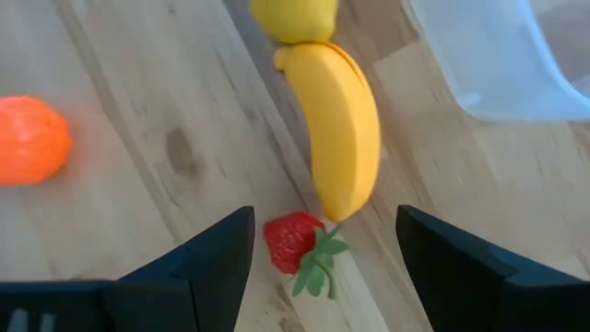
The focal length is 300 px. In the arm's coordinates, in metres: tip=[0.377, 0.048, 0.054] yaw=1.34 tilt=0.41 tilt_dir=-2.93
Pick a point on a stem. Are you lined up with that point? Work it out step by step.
Stem: pixel (333, 294)
Spot straight below the gripper: (335, 205)
Offset right in the picture ≈ -0.002 m
Offset up in the picture ≈ -0.054 m
Picture right, in the arm's axes = (cos(yaw), sin(yaw)) = (cos(1.34), sin(1.34)) = (0.229, 0.973)
Picture up, in the arm's axes = (-sin(yaw), cos(yaw)) = (-0.973, 0.229)
Move = offset right · picture right + offset up · picture up = -0.002 · (0.229, 0.973) + (-0.054) · (-0.973, 0.229) = (0.052, -0.014) m
New position = tip + move = (0.377, 0.048) + (0.052, -0.014) = (0.429, 0.034) m
Length of the move = √(0.052² + (-0.014)²) = 0.054 m
Lined up (within 0.02 m)? 0.054 ≥ 0.02, so no
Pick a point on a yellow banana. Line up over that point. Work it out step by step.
Yellow banana: pixel (326, 79)
Spot straight below the gripper: (335, 205)
Offset right in the picture ≈ -0.003 m
Offset up in the picture ≈ 0.058 m
Picture right, in the arm's axes = (cos(yaw), sin(yaw)) = (cos(1.34), sin(1.34)) = (0.229, 0.973)
Picture up, in the arm's axes = (-sin(yaw), cos(yaw)) = (-0.973, 0.229)
Move = offset right · picture right + offset up · picture up = -0.003 · (0.229, 0.973) + 0.058 · (-0.973, 0.229) = (-0.057, 0.010) m
New position = tip + move = (0.377, 0.048) + (-0.057, 0.010) = (0.320, 0.058) m
Length of the move = √((-0.057)² + 0.010²) = 0.058 m
Lined up already (within 0.02 m)? 0.058 ≥ 0.02, so no
